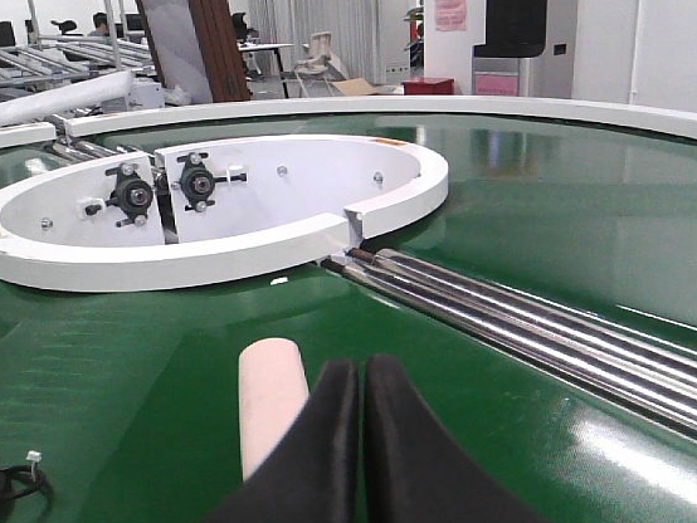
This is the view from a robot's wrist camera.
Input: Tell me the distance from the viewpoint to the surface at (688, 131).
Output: roughly 113.5 cm
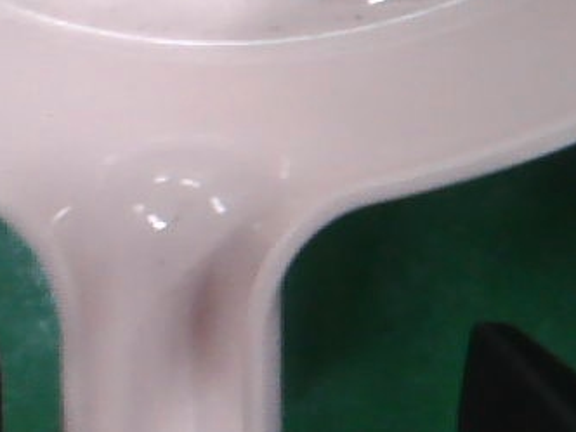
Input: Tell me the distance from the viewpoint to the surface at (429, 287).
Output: roughly 18.5 cm
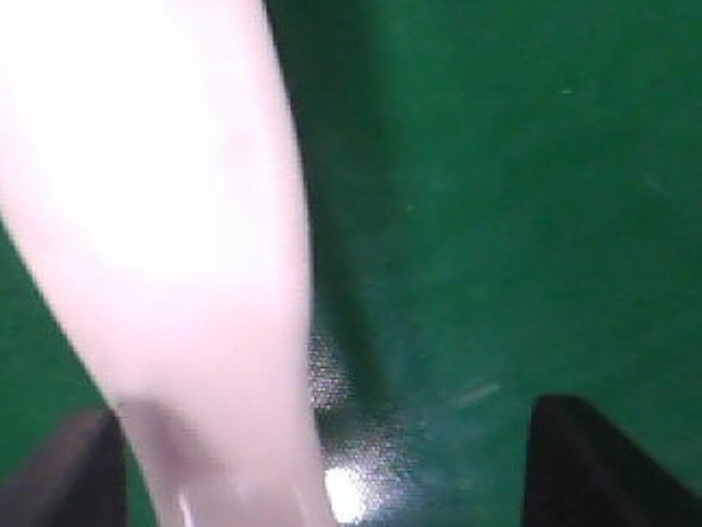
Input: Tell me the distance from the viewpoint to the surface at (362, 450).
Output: roughly 22.4 cm
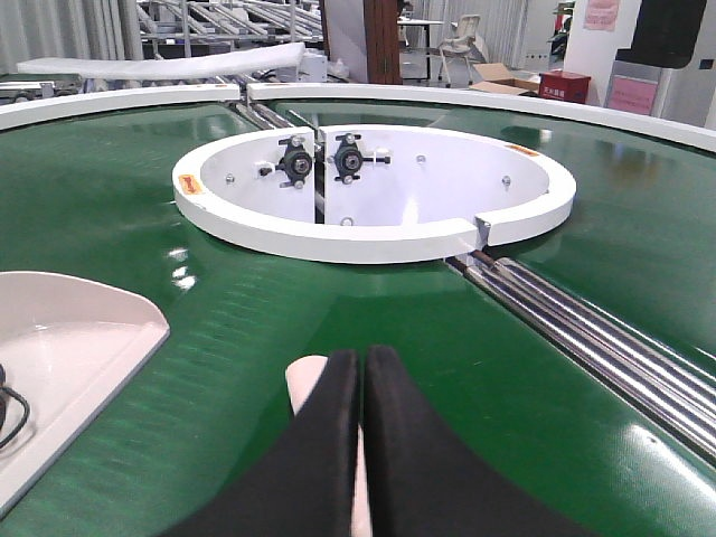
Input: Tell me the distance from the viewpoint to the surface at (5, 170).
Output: roughly 93.6 cm
